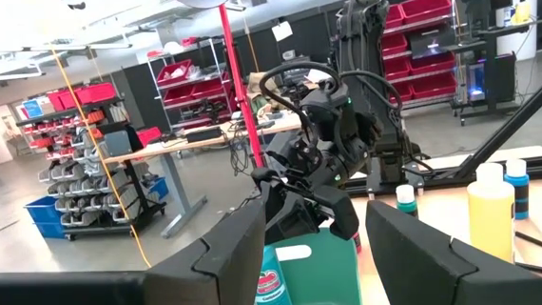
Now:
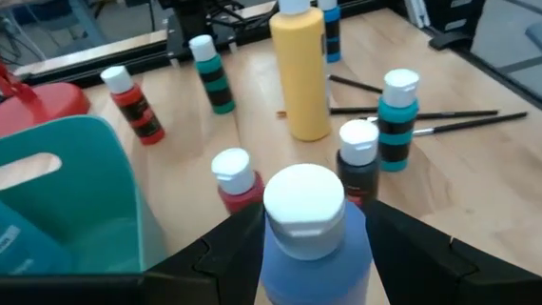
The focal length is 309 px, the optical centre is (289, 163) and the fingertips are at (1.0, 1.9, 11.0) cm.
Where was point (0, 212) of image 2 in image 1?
[281, 273]
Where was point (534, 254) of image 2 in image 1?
out of view
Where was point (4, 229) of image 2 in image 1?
[280, 285]
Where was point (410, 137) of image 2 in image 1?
out of view
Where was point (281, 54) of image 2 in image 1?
[474, 215]
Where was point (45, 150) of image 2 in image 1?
[306, 244]
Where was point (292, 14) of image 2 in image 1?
[487, 187]
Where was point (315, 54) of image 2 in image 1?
[505, 219]
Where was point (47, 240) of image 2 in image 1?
[289, 301]
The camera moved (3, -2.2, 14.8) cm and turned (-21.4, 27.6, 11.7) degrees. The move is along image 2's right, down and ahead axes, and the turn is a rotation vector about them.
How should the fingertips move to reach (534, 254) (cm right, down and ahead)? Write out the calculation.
Match in image 1: out of view, so can't triangulate
Depth ≈ 23.6 cm
Right of the camera ≈ 19.0 cm
Down from the camera ≈ 7.0 cm
From the fingertips = (right, down, depth) − fingertips = (19.0, 7.0, 23.6) − (1.0, 1.9, 11.0) = (18.0, 5.1, 12.6) cm
Between the fingers? no
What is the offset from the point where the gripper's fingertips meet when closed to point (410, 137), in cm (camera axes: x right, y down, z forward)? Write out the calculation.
Match in image 1: out of view, so can't triangulate
Depth ≈ 28.5 cm
Right of the camera = (x − centre x) × depth / focal length = (410 − 289) × 28.5 / 309 = 11.2 cm
Down from the camera = (y − centre y) × depth / focal length = (137 − 163) × 28.5 / 309 = -2.4 cm
From the fingertips = (right, down, depth) − fingertips = (11.2, -2.4, 28.5) − (1.0, 1.9, 11.0) = (10.2, -4.3, 17.5) cm
Between the fingers? no
